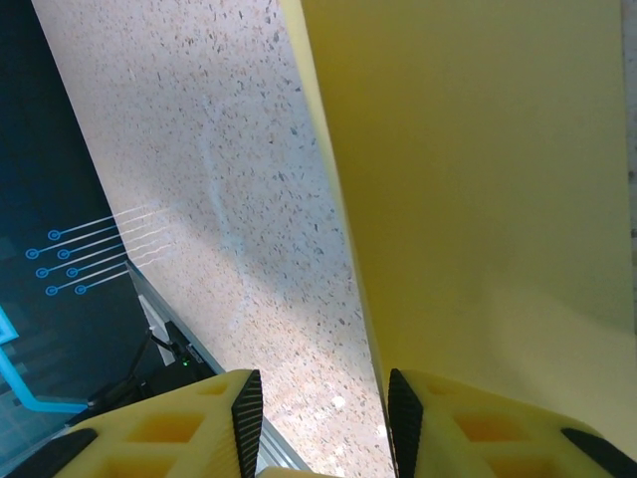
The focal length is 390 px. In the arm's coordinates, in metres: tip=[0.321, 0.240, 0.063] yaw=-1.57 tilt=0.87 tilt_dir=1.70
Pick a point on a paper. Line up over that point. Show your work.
Paper: pixel (478, 179)
Where the gripper would land: (459, 289)
Error right in the image ≈ -0.001 m
Error up in the image ≈ 0.037 m
Image right, in the arm's axes = (cos(yaw), sin(yaw)) = (cos(-1.57), sin(-1.57)) = (0.001, -1.000)
Image up, in the arm's axes = (-sin(yaw), cos(yaw)) = (1.000, 0.001)
Move = error right * image right + error up * image up = -0.001 * (0.001, -1.000) + 0.037 * (1.000, 0.001) = (0.037, 0.001) m
New position = tip + move = (0.321, 0.240) + (0.037, 0.001) = (0.358, 0.241) m
Length of the move = sqrt(0.037^2 + 0.001^2) = 0.037 m
Already lined up (within 0.02 m)? 0.037 >= 0.02, so no
